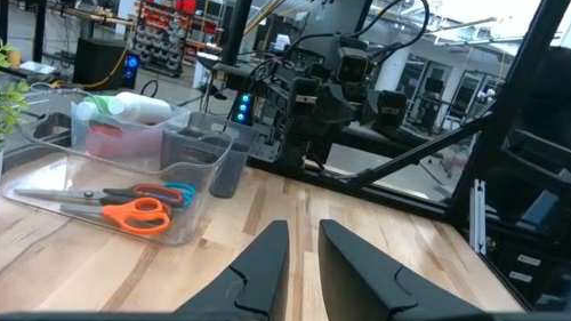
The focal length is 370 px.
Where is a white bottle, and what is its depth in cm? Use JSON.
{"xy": [133, 107], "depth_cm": 58.3}
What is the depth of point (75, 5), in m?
3.845
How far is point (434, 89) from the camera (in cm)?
390.1
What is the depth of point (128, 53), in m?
4.201
